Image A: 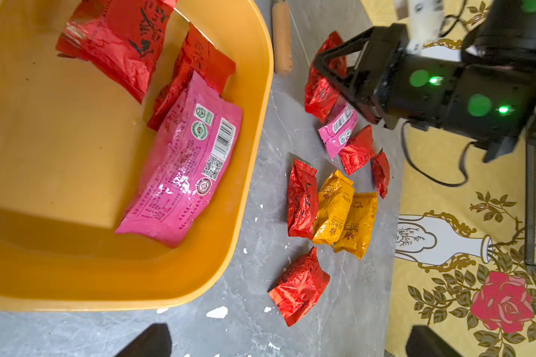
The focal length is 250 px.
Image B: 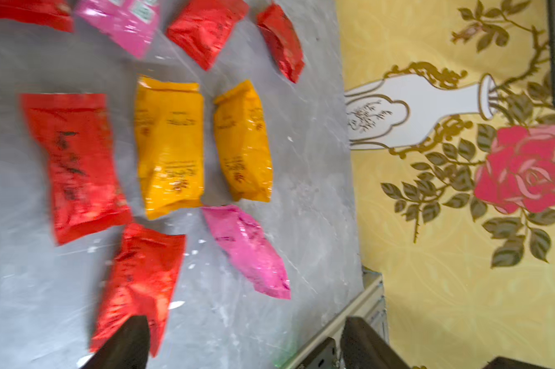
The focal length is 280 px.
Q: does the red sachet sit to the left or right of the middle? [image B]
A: left
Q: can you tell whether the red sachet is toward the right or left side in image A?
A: left
